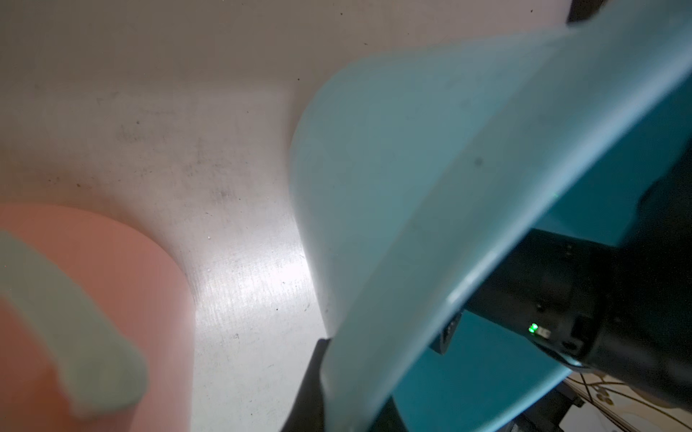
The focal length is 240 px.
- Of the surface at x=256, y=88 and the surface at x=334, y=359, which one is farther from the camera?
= surface at x=256, y=88
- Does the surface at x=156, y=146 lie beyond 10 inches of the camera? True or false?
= False
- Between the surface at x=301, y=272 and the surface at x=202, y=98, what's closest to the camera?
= surface at x=202, y=98
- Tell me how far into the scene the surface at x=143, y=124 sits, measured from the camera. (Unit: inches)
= 6.8
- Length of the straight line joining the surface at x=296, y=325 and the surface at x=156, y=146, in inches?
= 8.0
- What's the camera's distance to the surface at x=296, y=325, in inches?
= 10.5
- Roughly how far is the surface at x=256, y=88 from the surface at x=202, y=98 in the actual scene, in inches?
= 1.6
